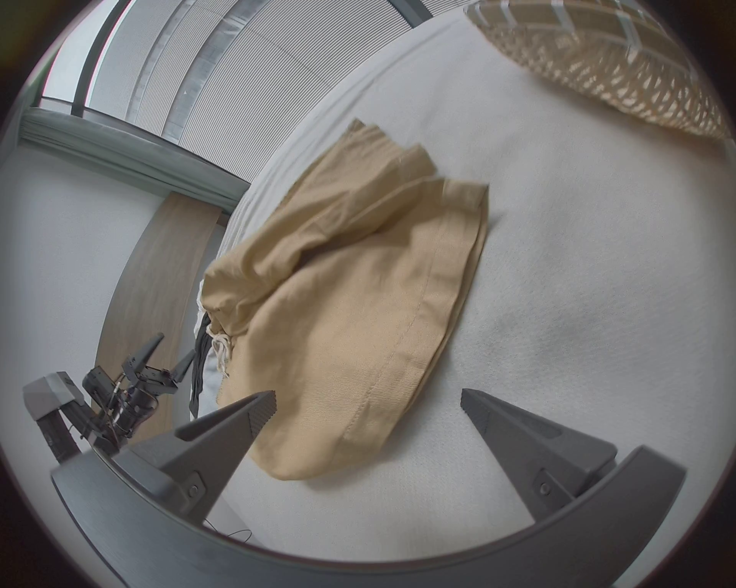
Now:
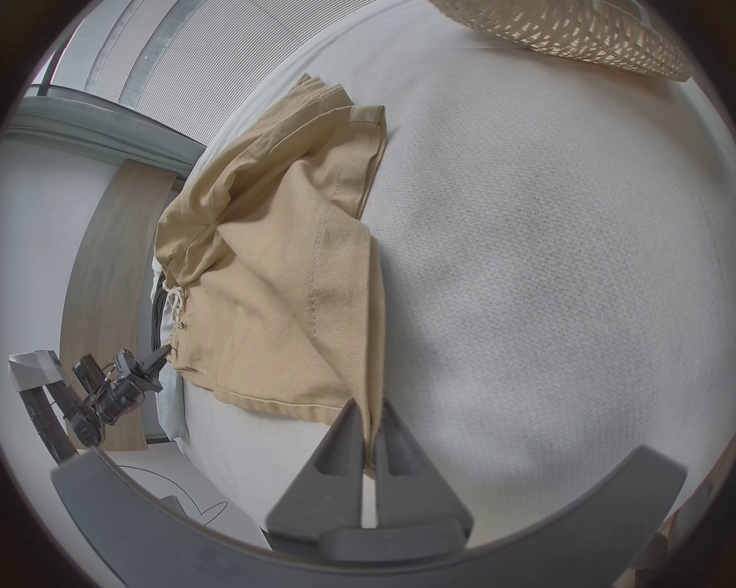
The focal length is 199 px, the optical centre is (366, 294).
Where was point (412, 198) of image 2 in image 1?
[537, 322]
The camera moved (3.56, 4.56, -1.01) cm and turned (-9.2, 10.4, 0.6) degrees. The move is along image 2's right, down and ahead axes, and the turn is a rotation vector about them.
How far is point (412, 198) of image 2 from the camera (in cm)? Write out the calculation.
In image 1: (537, 322)
Lens distortion: too large to triangulate
Estimated depth ≈ 8.9 cm
